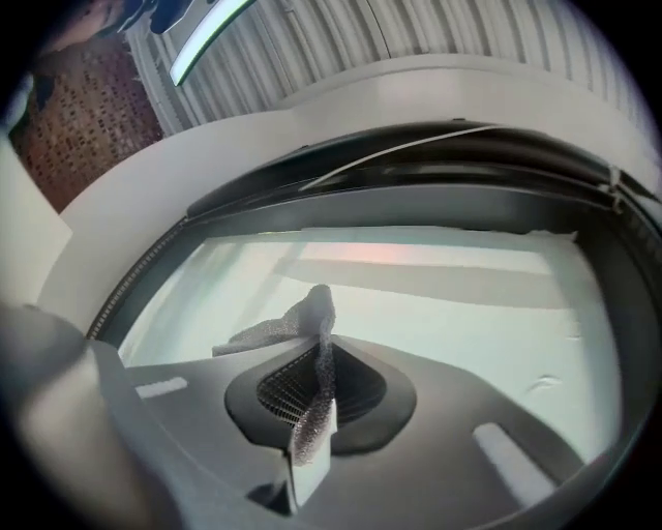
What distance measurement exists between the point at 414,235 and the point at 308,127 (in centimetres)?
113.3

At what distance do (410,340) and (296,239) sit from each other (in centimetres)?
20.9

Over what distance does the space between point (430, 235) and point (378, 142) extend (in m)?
0.123

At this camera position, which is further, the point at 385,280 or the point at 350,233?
the point at 350,233

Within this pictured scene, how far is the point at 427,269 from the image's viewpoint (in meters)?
0.146

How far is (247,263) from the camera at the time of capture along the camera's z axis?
0.250m

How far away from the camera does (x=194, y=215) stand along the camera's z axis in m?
0.335

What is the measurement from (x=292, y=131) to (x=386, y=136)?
3.511 feet

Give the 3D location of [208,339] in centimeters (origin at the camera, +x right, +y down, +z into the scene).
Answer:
(-15.8, 10.1, 16.1)

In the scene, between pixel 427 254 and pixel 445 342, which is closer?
pixel 445 342

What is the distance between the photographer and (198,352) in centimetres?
14.9

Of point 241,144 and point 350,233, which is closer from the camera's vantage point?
point 350,233

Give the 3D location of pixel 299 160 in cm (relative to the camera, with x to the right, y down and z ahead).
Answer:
(-3.8, -12.5, 17.3)

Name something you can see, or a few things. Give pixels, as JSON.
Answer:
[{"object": "cloth", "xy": [320, 311]}, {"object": "glass", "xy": [435, 301]}]

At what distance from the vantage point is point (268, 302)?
0.178 meters

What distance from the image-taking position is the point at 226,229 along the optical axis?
33.9 cm

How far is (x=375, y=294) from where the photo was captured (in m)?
0.146

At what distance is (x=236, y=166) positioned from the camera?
571 millimetres
